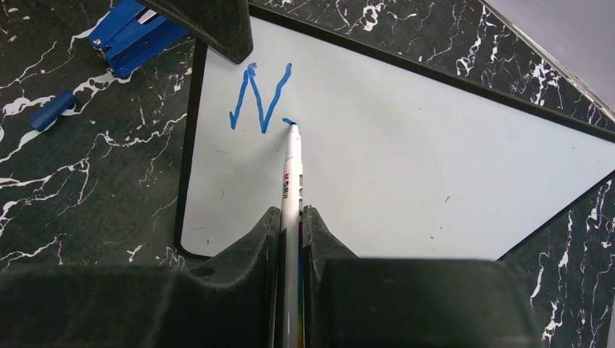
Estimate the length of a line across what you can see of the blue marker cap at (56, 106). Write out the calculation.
Real size ~ 4.1 cm
Endpoints: (33, 127), (71, 93)
Size in the image = sqrt((71 - 33)**2 + (127 - 93)**2) = 51 px
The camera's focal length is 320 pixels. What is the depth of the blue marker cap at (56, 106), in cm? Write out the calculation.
Distance = focal length * real size / size in the image = 320 * 4.1 / 51 = 25.7 cm
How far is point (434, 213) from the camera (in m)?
0.25
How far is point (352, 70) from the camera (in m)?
0.17
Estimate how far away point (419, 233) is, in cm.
26.6
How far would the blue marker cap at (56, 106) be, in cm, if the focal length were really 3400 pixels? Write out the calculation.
Distance = focal length * real size / size in the image = 3400 * 4.1 / 51 = 273.3 cm
